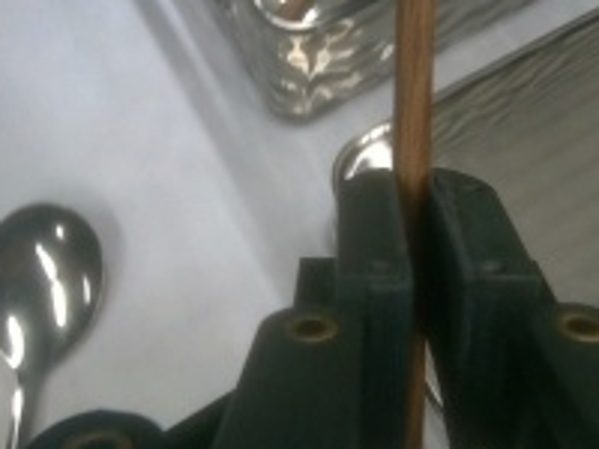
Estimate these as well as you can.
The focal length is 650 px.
Of the two, the point at x=354, y=252 and the point at x=579, y=1, which one is farther back?
(A) the point at x=354, y=252 (B) the point at x=579, y=1
-> B
Roughly how far is the point at x=354, y=252 from the point at x=306, y=31 in the actual scene?
(A) 3.5 inches (B) 7.2 inches (C) 1.7 inches
-> A
From where this photo was taken, how far away is the point at x=169, y=37?
(A) 19.5 inches (B) 41.8 inches (C) 9.1 inches
-> C
How far is the point at x=495, y=327 located from the point at x=579, y=1?
(A) 8.3 inches (B) 36.5 inches (C) 17.4 inches
-> A
the depth at the point at x=127, y=91?
(A) 9.0 inches (B) 6.2 inches
-> A
Which one is closer up, the point at x=306, y=31 or the point at x=495, y=327?
(A) the point at x=495, y=327 (B) the point at x=306, y=31
-> A
What distance is the point at x=61, y=237 from the camera at?
(A) 8.2 inches (B) 12.7 inches
-> A
